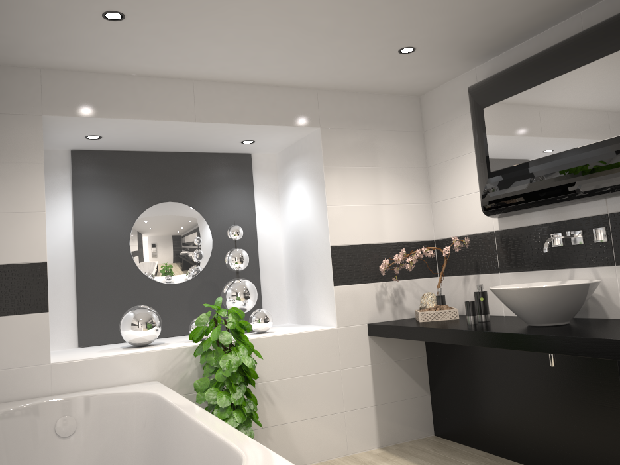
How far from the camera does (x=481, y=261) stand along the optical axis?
13.1 ft

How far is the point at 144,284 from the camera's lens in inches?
170

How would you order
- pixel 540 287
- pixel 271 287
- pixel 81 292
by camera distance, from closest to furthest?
1. pixel 540 287
2. pixel 81 292
3. pixel 271 287

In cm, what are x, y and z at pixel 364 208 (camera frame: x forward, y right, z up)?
(422, 39, 17)

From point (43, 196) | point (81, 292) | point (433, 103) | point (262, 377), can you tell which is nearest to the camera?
point (43, 196)

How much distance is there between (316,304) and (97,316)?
1.55m

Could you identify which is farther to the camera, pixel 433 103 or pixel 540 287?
pixel 433 103

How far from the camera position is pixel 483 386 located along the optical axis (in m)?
3.77

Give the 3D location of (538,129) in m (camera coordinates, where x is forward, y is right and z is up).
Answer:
(3.17, 1.25, 0.56)

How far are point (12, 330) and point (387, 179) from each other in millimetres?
2623

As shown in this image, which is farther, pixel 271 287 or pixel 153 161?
pixel 271 287

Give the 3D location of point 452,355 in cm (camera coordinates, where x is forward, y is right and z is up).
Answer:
(403, 98, -84)

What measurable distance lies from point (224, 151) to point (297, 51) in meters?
1.39

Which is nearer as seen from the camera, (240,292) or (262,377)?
(262,377)

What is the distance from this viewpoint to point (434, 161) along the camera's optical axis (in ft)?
14.5

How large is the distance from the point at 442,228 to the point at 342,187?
834mm

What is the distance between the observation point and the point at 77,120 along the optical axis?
3.51 meters

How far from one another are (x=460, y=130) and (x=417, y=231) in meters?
0.81

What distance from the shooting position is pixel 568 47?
3.01 meters

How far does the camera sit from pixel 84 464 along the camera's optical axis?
10.1 ft

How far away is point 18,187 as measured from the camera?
129 inches

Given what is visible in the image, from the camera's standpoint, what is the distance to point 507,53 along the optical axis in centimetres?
370

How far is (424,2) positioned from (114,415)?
106 inches
